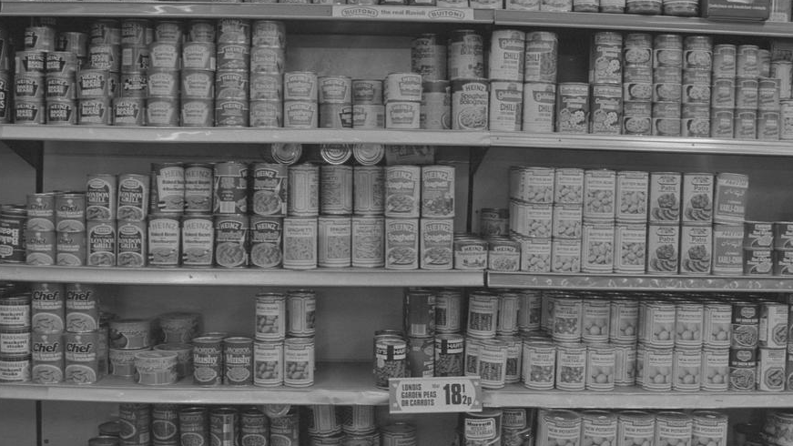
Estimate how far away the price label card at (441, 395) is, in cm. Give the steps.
Opposite edges: (388, 396), (481, 394)
True size ≈ 28.8 cm
Apparent size = sqrt((481 - 388)^2 + (396 - 394)^2) = 93 px
Focal length ≈ 800 px
Distance = focal length * true size / apparent size = 800 * 28.8 / 93 = 247.7 cm
